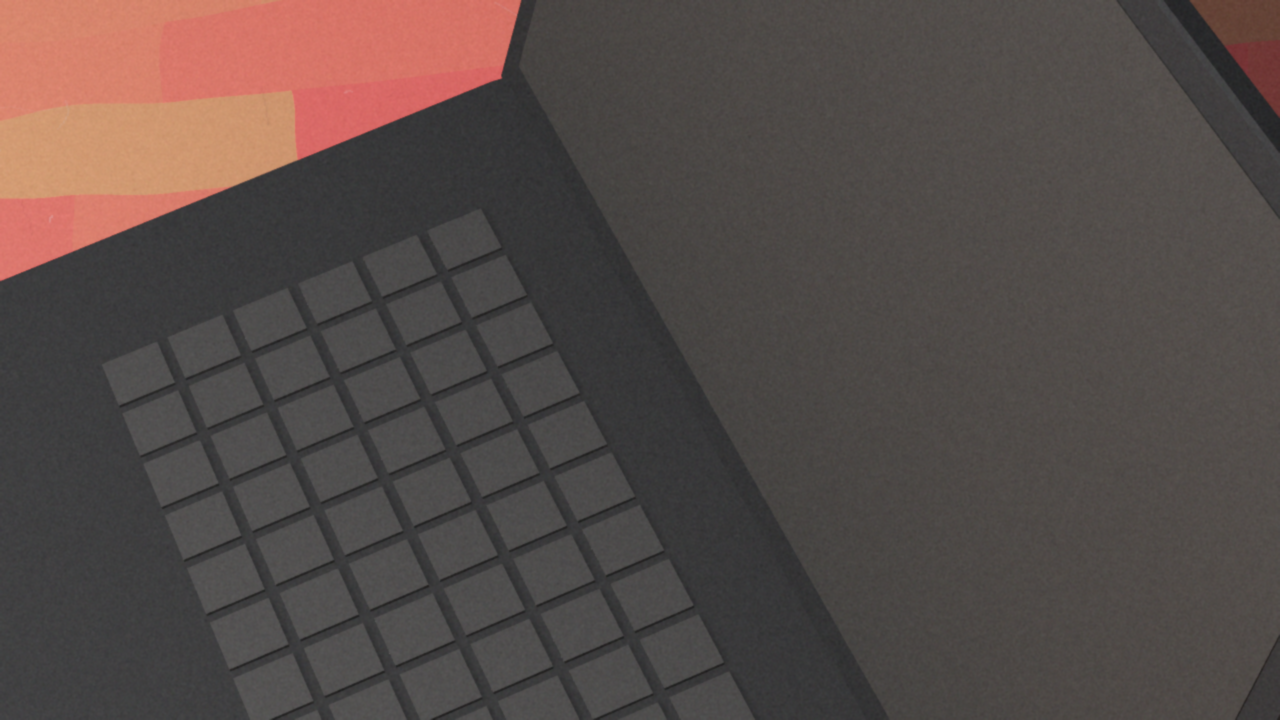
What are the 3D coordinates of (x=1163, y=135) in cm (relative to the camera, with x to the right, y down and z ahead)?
(10.5, -4.5, 71.2)

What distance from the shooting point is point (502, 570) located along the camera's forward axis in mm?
892

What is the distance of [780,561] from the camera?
881mm

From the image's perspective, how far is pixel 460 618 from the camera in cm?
88.4

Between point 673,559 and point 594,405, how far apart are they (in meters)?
0.055

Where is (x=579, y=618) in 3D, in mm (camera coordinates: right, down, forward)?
(-15, 64, 879)

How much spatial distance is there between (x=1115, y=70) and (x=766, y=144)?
0.505 feet

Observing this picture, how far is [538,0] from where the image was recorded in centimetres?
97.3

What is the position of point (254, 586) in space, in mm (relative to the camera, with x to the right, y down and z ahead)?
(-98, 58, 900)

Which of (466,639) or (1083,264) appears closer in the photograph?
(1083,264)

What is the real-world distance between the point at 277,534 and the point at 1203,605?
0.283 meters

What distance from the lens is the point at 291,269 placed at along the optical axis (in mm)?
967

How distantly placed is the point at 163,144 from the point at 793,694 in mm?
278

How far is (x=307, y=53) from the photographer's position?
3.393 ft

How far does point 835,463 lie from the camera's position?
849 mm

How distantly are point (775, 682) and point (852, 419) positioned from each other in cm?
7.0

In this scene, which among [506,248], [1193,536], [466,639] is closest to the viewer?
[1193,536]

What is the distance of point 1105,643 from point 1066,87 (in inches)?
4.64

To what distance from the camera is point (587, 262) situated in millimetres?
953

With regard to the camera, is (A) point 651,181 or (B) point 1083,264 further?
(A) point 651,181

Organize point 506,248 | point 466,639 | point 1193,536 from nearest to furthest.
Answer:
point 1193,536 → point 466,639 → point 506,248

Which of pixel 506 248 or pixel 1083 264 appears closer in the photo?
pixel 1083 264

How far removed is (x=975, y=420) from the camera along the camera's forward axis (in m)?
0.789
